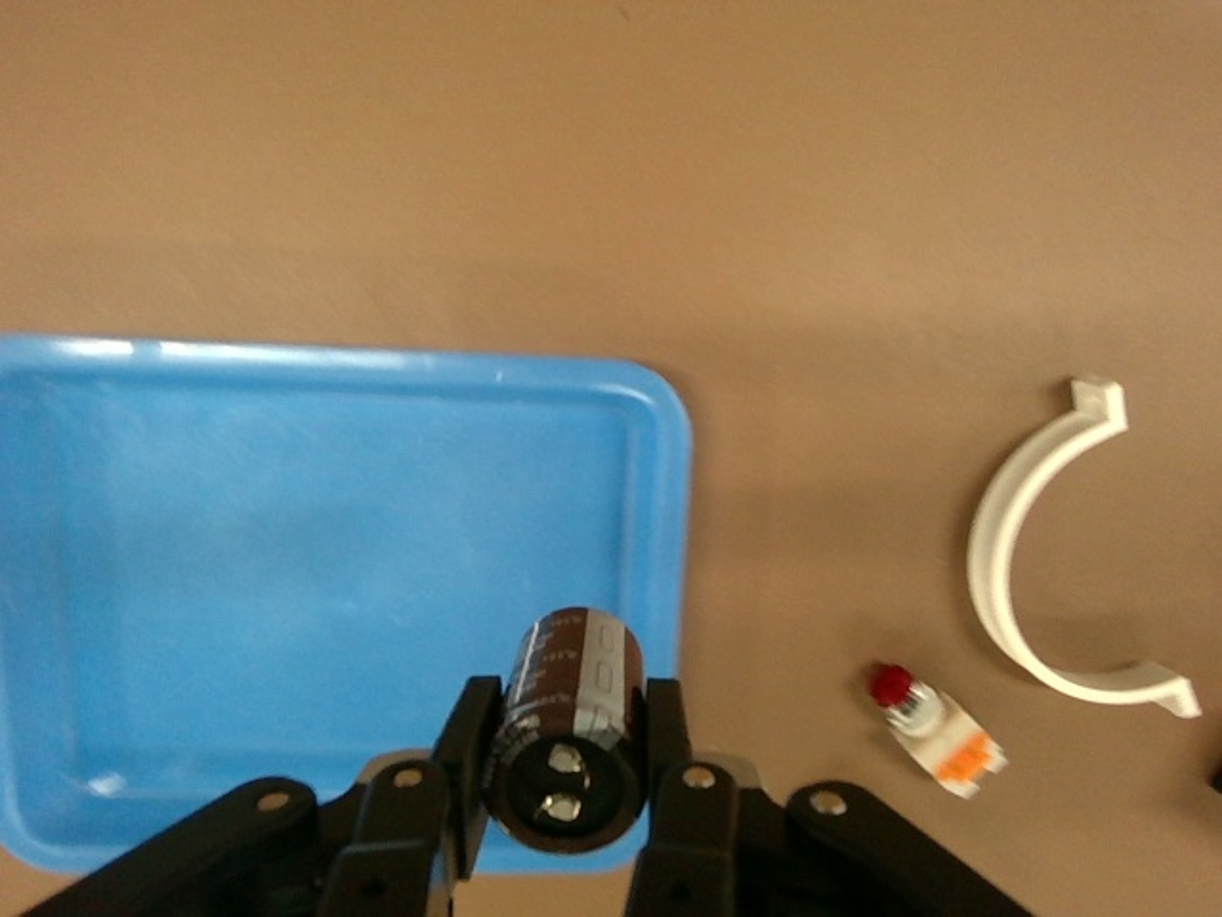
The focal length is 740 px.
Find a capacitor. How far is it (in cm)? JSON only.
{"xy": [566, 765], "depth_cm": 12.7}
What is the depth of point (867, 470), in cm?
38.9
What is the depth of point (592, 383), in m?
0.337
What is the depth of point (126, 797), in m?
0.385
